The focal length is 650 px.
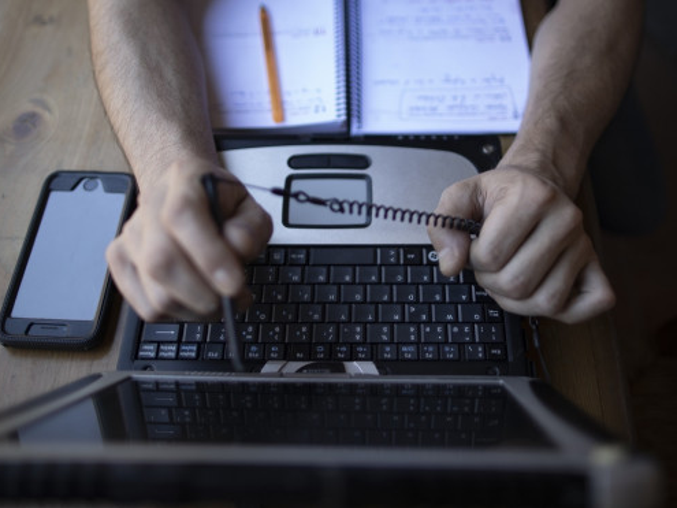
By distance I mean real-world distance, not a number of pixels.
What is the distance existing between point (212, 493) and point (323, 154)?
47 cm

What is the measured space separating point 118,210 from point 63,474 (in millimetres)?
433

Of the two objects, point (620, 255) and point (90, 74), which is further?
point (620, 255)

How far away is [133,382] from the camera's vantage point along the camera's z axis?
0.58 meters

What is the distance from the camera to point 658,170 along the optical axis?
0.97 m

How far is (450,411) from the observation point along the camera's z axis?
21.6 inches

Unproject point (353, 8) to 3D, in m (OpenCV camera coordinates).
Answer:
(0.02, -0.33, 0.88)

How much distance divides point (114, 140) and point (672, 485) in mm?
1180

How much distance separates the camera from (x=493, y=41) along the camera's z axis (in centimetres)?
85

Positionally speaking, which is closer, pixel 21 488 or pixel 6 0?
pixel 21 488

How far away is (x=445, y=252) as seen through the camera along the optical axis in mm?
628

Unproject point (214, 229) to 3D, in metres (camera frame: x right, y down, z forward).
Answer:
(-0.10, -0.02, 0.54)

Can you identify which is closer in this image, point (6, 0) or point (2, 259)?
point (2, 259)

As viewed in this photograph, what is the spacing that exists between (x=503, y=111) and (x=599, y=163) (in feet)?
0.86

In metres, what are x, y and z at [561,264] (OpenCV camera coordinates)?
(0.21, 0.01, 0.62)

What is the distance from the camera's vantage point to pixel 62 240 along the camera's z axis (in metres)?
0.71

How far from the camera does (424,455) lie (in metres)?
0.35

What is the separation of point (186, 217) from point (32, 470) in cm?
24

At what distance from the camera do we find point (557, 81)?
30.7 inches

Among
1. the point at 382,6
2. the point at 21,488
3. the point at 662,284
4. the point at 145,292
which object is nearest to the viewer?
the point at 21,488

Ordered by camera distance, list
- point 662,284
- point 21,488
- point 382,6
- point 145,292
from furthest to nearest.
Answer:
point 662,284
point 382,6
point 145,292
point 21,488

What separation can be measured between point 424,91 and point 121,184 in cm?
38

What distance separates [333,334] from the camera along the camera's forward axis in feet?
2.13
